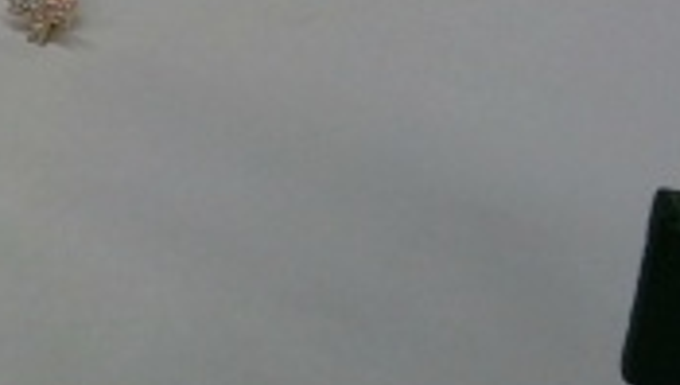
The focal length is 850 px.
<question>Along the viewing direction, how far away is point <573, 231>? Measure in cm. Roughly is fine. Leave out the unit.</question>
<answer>17</answer>
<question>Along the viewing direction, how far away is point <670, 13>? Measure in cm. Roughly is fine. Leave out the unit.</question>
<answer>22</answer>
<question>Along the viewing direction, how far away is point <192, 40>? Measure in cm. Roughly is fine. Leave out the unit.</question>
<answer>19</answer>
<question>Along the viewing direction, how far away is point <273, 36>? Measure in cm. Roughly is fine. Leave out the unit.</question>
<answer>19</answer>
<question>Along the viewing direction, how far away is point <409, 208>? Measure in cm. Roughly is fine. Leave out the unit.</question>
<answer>17</answer>
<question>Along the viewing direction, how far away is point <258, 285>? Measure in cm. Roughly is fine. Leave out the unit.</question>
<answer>15</answer>
